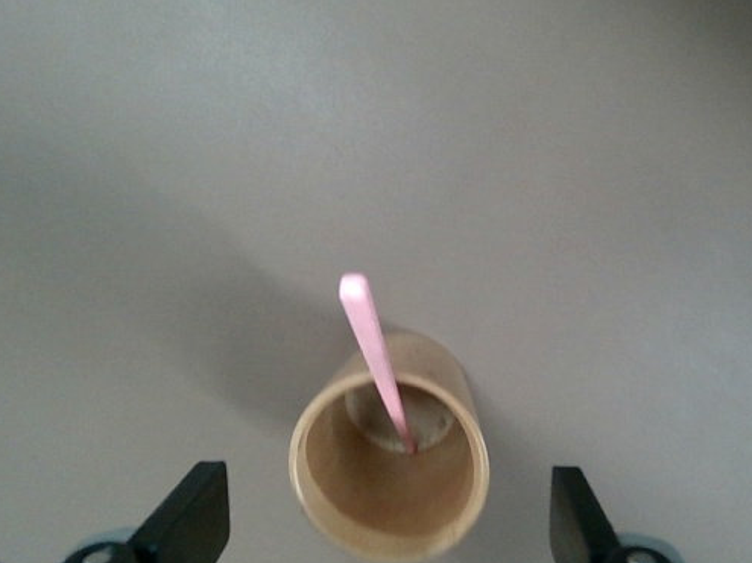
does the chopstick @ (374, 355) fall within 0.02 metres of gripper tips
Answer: No.
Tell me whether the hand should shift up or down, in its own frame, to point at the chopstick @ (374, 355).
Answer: Up.
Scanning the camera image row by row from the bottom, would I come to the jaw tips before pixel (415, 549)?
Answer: No.
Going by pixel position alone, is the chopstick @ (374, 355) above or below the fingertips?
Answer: Above.
